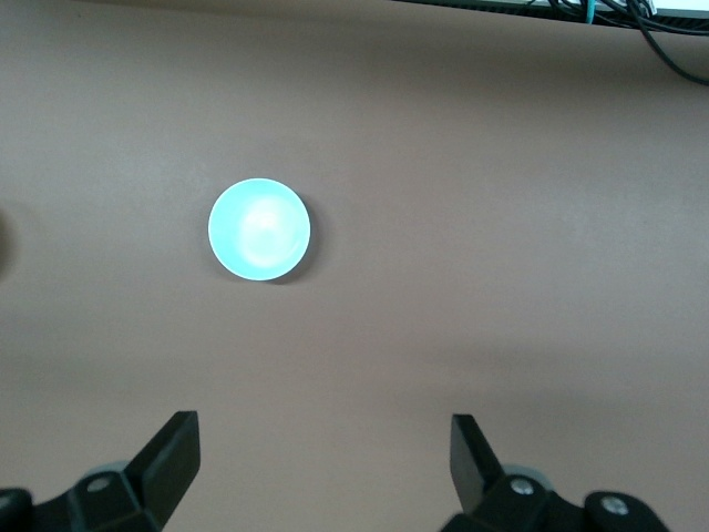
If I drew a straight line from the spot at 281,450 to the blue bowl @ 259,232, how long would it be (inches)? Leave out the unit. 11
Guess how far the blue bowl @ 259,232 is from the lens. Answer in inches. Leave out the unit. 21
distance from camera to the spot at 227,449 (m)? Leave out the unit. 0.55
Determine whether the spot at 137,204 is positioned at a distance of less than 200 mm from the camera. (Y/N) N
